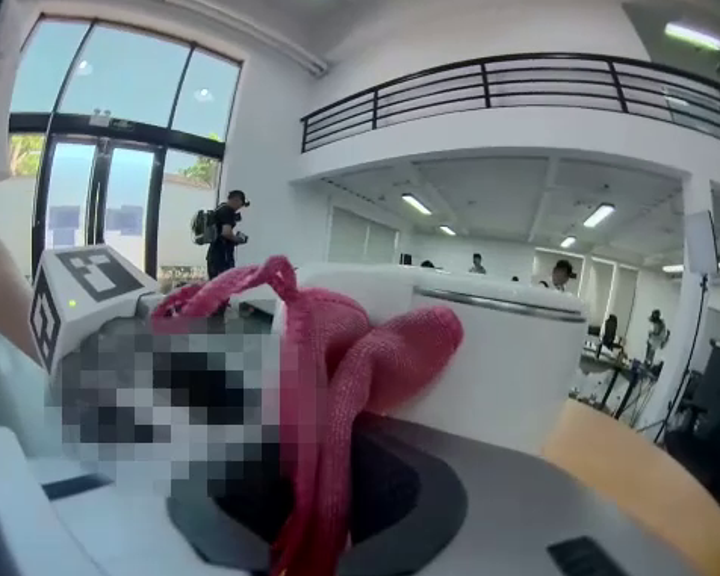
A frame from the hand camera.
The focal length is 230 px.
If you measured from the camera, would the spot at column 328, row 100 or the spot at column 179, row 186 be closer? spot at column 179, row 186
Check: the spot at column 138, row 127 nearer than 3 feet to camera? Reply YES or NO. NO.
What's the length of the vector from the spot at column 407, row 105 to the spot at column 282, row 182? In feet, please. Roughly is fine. 8
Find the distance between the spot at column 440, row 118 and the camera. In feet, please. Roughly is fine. 8
